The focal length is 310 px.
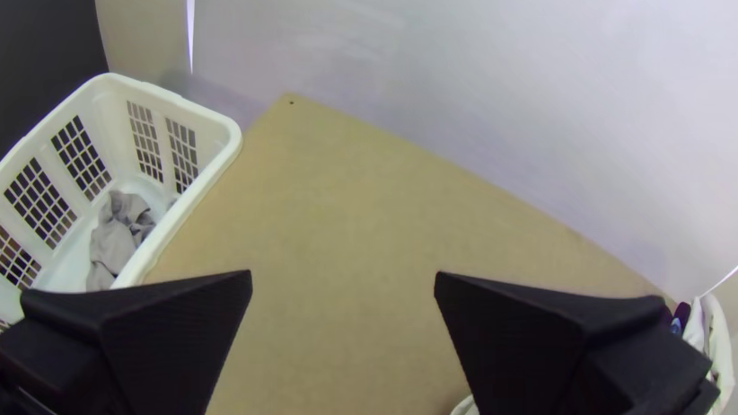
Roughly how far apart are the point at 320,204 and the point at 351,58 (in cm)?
32.0

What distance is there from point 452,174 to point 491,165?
170 mm

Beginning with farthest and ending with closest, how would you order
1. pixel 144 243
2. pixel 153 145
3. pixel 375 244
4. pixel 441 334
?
pixel 153 145, pixel 375 244, pixel 441 334, pixel 144 243

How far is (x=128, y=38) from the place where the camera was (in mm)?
663

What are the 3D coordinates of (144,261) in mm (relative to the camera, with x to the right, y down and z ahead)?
(-240, 61, 265)

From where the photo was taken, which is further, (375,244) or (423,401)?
(375,244)

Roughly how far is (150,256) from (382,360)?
0.274m

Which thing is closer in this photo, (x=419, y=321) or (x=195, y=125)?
(x=419, y=321)

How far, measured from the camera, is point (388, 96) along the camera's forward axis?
1.906 feet

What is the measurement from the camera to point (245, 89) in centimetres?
68.3

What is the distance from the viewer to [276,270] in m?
0.323

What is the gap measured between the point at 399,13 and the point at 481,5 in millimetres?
141

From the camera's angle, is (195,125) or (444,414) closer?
(444,414)

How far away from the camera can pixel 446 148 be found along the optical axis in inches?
24.48

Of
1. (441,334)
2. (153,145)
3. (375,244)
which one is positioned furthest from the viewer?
(153,145)

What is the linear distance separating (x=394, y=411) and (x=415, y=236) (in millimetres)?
219

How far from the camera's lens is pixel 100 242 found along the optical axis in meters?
0.387

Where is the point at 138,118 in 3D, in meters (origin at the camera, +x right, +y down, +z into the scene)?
(-0.435, -0.170, 0.452)

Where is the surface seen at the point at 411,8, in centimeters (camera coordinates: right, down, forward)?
(7.8, -32.9, 43.6)

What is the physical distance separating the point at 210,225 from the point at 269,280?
98 mm

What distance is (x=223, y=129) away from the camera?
0.408m

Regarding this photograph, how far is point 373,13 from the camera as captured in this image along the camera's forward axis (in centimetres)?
46.0

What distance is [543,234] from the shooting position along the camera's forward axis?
1.567 feet
